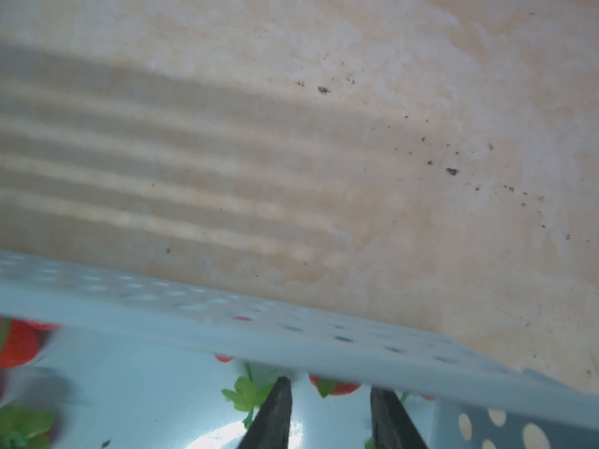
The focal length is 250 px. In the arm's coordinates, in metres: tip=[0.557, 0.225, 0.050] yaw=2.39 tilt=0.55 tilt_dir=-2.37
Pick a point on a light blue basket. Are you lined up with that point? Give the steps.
Light blue basket: at (109, 351)
Spot straight below the gripper: (333, 348)
Error right in the picture ≈ -0.105 m
Error up in the picture ≈ 0.001 m
Picture right, in the arm's axes = (cos(yaw), sin(yaw)) = (cos(2.39), sin(2.39)) = (-0.731, 0.683)
Picture up, in the arm's axes = (-sin(yaw), cos(yaw)) = (-0.683, -0.731)
Move = error right · picture right + error up · picture up = -0.105 · (-0.731, 0.683) + 0.001 · (-0.683, -0.731) = (0.076, -0.072) m
Goal = tip + move = (0.557, 0.225) + (0.076, -0.072) = (0.633, 0.153) m
Length of the move = √(0.076² + (-0.072)²) = 0.105 m
Lined up (within 0.02 m)? 0.105 ≥ 0.02, so no
